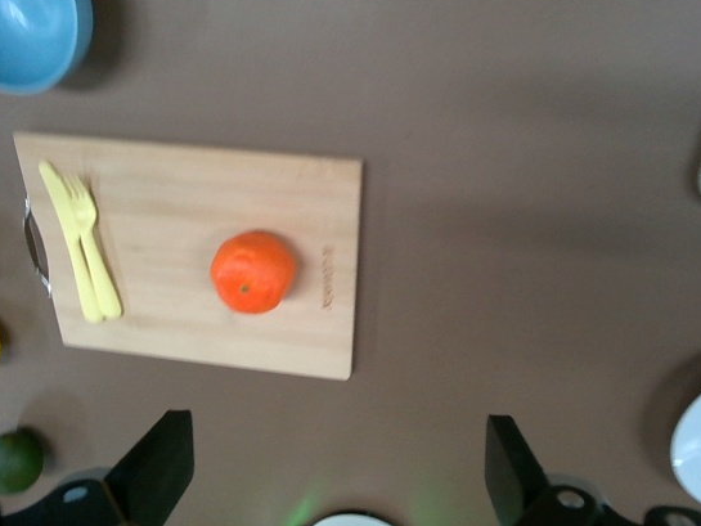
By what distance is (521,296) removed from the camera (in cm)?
48.4

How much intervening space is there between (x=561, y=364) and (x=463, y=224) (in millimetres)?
189

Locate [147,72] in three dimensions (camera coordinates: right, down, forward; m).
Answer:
(-0.180, -0.169, 0.444)

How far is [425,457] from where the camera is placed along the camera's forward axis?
1.939 ft

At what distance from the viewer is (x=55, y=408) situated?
2.111 feet

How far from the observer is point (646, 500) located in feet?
1.883

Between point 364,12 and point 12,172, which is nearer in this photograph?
point 364,12

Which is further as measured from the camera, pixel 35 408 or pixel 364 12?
pixel 35 408

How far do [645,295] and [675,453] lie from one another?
17.6 centimetres

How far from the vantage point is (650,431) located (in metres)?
0.531

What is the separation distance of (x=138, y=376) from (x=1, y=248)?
0.659 feet

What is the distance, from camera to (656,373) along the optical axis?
1.638 feet

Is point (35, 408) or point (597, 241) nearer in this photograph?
point (597, 241)

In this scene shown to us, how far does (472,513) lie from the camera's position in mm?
621

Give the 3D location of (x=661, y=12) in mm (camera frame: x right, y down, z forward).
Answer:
(238, -192, 365)

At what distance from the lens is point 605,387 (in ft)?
1.691

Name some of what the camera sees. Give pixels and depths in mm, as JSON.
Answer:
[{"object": "yellow fork", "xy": [100, 277], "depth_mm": 524}, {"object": "orange", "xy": [254, 272], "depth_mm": 440}]

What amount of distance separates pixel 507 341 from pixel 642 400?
0.163m
